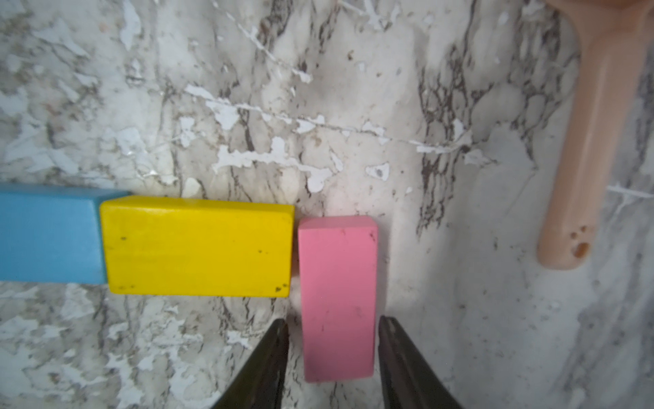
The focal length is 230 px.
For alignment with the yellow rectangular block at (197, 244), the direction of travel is left.
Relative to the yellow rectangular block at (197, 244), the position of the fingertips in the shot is lower.
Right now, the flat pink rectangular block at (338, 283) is 1.0 in from the gripper tips.
